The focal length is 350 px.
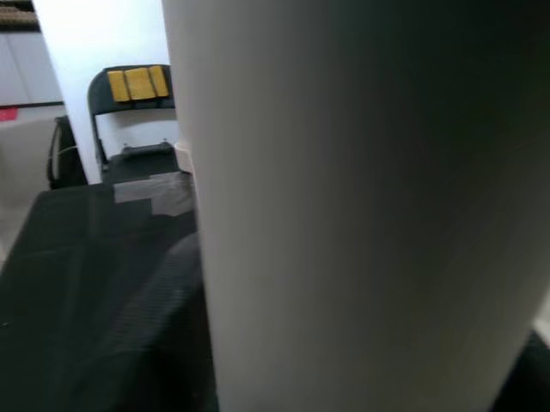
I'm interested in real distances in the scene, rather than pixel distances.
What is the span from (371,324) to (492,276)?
0.050ft

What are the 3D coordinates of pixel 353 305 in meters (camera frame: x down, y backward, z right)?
(0.013, -0.043, 0.010)

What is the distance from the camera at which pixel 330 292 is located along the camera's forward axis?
43 millimetres

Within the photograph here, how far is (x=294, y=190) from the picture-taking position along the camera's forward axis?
0.123 feet

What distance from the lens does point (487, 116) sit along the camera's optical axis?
0.103ft

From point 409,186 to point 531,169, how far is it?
0.040 ft

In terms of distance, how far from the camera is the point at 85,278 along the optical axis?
0.318 m

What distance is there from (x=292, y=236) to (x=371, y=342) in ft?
0.059

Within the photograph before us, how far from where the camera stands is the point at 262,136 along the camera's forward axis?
0.035 meters

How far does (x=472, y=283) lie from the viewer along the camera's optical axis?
1.60 inches

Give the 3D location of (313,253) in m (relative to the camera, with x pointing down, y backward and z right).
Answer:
(0.006, -0.041, 0.004)

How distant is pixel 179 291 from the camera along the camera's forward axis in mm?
65

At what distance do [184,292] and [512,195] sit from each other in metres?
0.053

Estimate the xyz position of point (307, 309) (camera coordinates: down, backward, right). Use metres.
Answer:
(0.014, -0.045, 0.004)

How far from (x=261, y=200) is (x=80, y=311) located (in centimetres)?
30.3

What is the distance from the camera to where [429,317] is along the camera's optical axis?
0.043 metres

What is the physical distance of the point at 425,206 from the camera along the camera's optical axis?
35 mm
